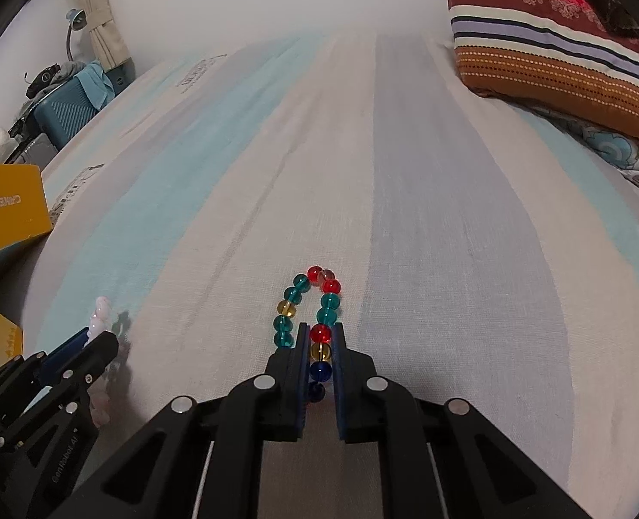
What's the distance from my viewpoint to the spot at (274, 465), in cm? approximately 10 cm
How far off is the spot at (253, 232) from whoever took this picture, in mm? approximately 194 mm
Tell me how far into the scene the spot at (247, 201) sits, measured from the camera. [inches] approximately 9 in
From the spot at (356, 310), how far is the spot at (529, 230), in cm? approximately 17 cm
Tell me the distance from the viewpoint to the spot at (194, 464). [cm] approximately 5 cm
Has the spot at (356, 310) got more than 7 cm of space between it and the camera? yes
